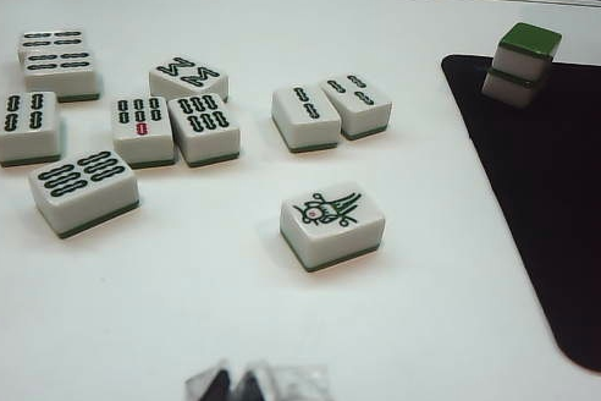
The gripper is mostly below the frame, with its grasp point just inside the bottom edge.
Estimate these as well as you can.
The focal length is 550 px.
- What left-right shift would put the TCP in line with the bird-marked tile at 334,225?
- 1.2 in to the right
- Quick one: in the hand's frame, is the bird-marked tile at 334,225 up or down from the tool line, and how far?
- 2.8 in down
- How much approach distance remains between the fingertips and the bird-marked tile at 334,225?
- About 6.0 in
